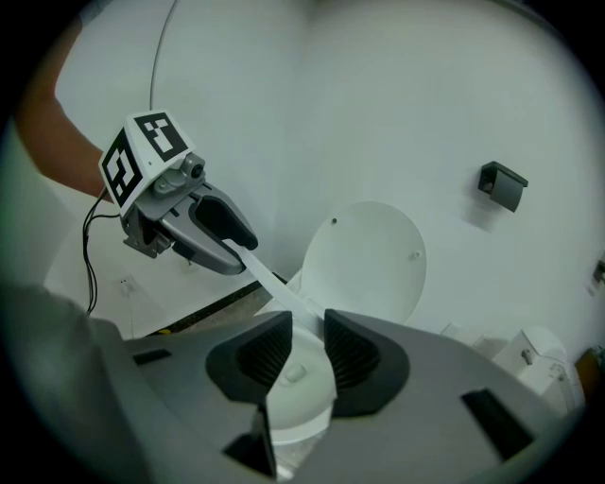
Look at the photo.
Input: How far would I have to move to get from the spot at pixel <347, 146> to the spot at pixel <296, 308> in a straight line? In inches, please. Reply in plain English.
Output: I'd say 28.8 inches.
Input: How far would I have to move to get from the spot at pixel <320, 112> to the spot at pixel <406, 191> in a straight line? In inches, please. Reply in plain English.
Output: I'd say 23.5 inches.
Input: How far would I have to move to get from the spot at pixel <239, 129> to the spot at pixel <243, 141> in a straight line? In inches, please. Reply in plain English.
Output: I'd say 2.4 inches.
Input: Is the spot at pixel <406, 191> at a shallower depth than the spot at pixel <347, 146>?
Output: Yes
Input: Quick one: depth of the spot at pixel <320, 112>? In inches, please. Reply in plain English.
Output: The camera is 23.8 inches from the spot at pixel <320, 112>.
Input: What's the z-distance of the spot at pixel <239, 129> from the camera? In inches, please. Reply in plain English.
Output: Its depth is about 20.9 inches.
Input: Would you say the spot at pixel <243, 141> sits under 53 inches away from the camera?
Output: Yes
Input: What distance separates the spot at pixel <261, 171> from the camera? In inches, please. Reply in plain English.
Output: Maybe 29.5 inches.
